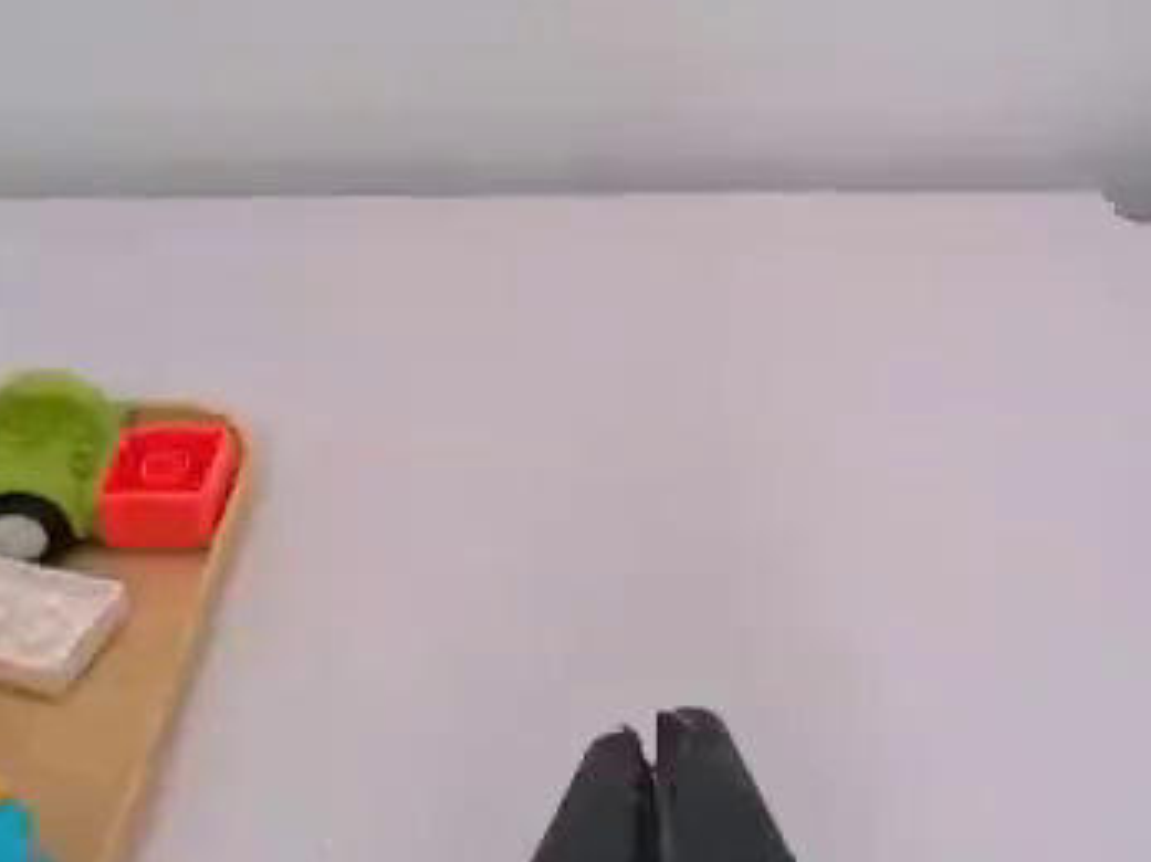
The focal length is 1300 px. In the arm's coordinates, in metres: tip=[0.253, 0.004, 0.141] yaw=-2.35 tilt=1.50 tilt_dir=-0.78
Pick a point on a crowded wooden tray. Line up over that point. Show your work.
Crowded wooden tray: pixel (131, 684)
Where the gripper would land: below the picture
Gap right in the picture ≈ -0.135 m
Gap up in the picture ≈ 0.175 m
Picture right, in the arm's axes = (cos(yaw), sin(yaw)) = (cos(-2.35), sin(-2.35)) = (-0.703, -0.711)
Picture up, in the arm's axes = (-sin(yaw), cos(yaw)) = (0.711, -0.703)
Move = gap right · picture right + gap up · picture up = -0.135 · (-0.703, -0.711) + 0.175 · (0.711, -0.703) = (0.219, -0.027) m
New position = tip + move = (0.253, 0.004) + (0.219, -0.027) = (0.472, -0.023) m
Length of the move = √(0.219² + (-0.027)²) = 0.221 m
Already lined up (within 0.02 m)? 0.221 ≥ 0.02, so no
